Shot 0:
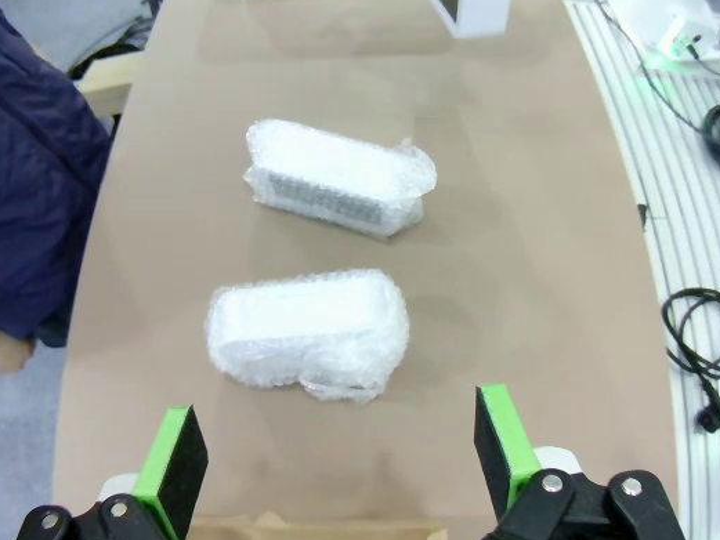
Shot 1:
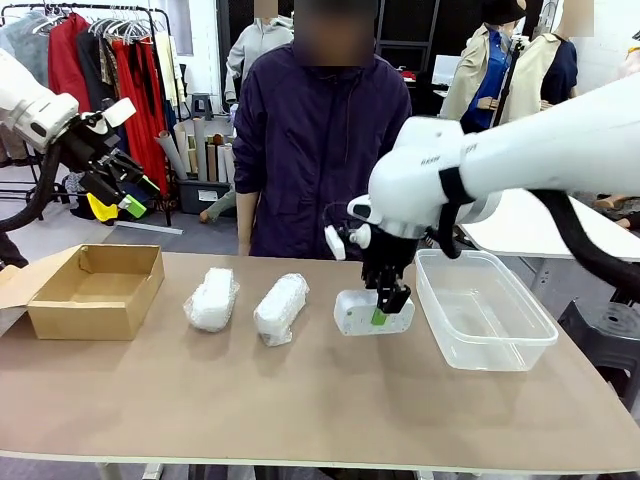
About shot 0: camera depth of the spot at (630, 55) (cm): 76.4
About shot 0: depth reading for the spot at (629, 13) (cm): 76.5
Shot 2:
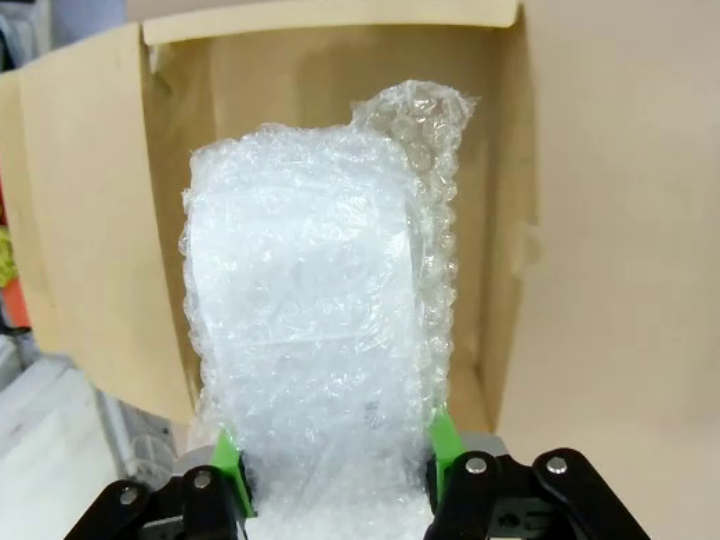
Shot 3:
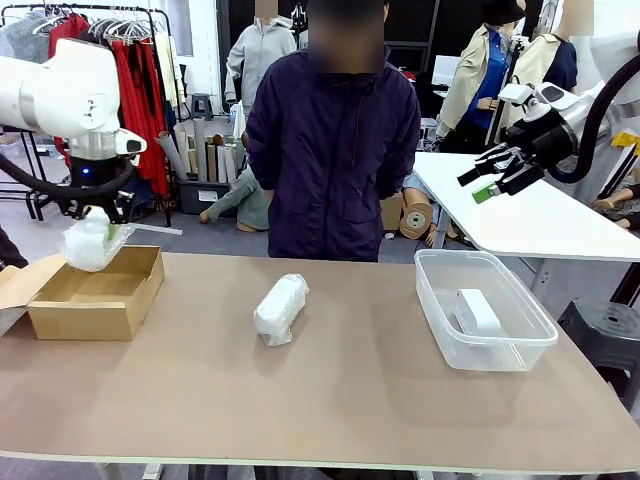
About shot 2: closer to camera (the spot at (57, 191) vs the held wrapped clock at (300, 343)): held wrapped clock at (300, 343)
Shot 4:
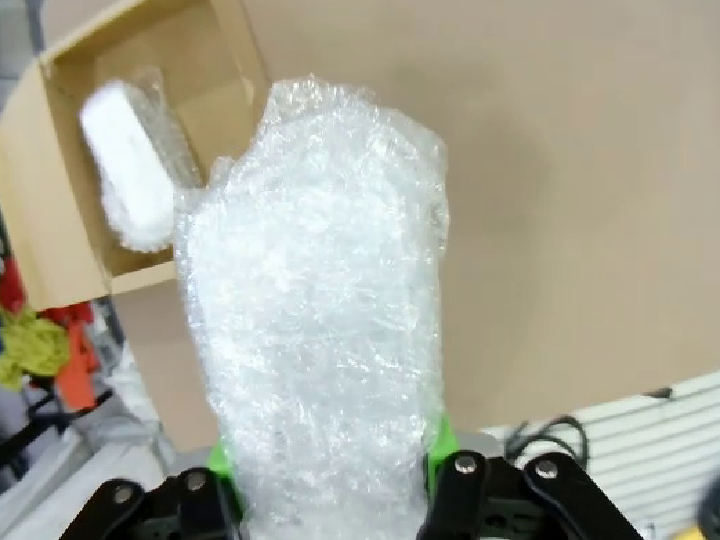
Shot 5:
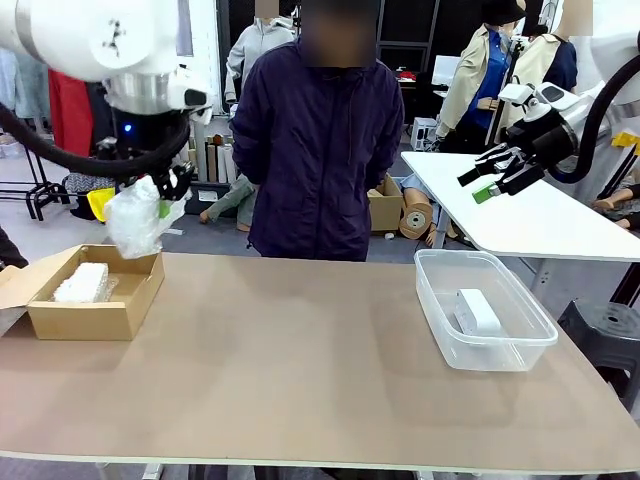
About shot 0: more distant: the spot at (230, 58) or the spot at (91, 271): spot at (230, 58)
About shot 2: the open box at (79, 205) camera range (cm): 27.5
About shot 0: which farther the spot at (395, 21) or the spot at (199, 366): spot at (395, 21)
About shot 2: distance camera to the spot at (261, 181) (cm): 10.0
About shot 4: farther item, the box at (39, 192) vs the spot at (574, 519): box at (39, 192)
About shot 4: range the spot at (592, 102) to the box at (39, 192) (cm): 53.1
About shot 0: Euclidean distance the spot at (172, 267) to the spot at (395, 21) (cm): 42.0
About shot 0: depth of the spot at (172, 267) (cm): 47.9
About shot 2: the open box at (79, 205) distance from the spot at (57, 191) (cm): 3.2
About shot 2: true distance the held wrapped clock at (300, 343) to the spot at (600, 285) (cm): 28.5
